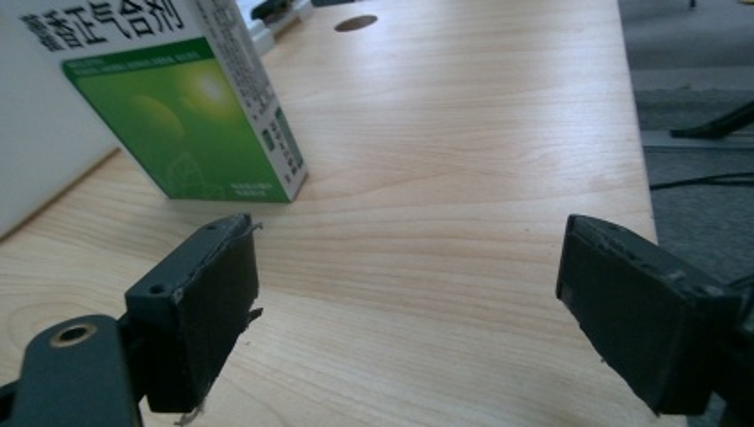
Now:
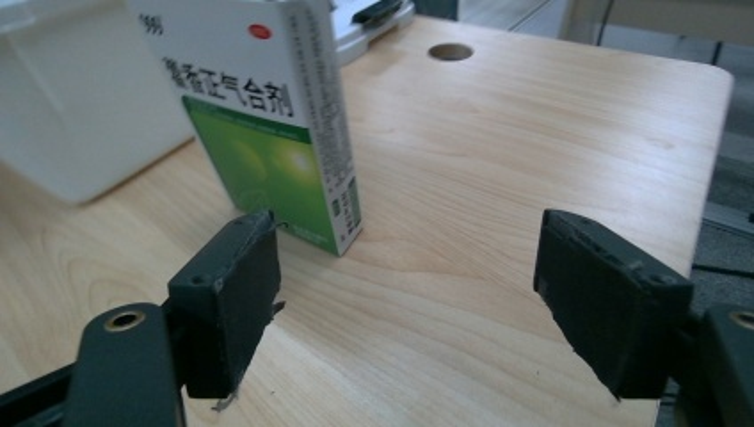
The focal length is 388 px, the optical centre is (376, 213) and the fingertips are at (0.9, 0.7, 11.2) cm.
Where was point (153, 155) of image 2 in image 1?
[62, 182]
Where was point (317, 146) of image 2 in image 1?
[223, 60]
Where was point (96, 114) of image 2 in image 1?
out of view
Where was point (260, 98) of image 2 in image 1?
[142, 18]
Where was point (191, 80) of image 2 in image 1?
[61, 34]
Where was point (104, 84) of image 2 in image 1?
out of view
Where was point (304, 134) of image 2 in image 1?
[203, 46]
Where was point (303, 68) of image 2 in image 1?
out of view
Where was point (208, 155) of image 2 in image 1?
[115, 135]
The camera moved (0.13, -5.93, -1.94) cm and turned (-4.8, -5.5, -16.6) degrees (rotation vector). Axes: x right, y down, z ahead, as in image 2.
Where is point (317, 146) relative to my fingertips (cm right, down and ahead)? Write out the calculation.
Same point in image 1: (223, 60)
Lens distortion: small
With the camera's turn undone = (223, 60) rotated by (4.8, 5.5, 16.6) degrees = (314, -7)
Disparity in y = -7 - 146 = -153 px
Pixels from centre = -7 - 213 = -220 px
Depth = (focal length * move down - pixels from centre * move ahead) / disparity = (388 * (-5.93) - (-220) * (-1.94)) / (-153) = (-2300.84 - 426.8) / (-153) = -2727.64 / (-153) = 17.8 cm
Right of the camera = (x - centre x) * depth / focal length = (317 - 376) * 17.8 / 388 = -2.7 cm
Down from the camera = (y - centre y) * depth / focal length = (146 - 213) * 17.8 / 388 = -3.1 cm
From the fingertips = (right, down, depth) - fingertips = (-2.7, -3.1, 17.8) - (0.9, 0.7, 11.2) = (-3.6, -3.8, 6.6) cm
Would closing now pinch that exact spot? no
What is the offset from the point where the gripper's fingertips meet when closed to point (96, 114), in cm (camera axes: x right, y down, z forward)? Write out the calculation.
Same point in image 1: out of view, so can't triangulate
Depth by eye ~ 25.7 cm
Right of the camera ~ -18.7 cm
Down from the camera ~ -6.6 cm
From the fingertips = (right, down, depth) - fingertips = (-18.7, -6.6, 25.7) - (0.9, 0.7, 11.2) = (-19.6, -7.3, 14.5) cm
Would closing now pinch that exact spot? no
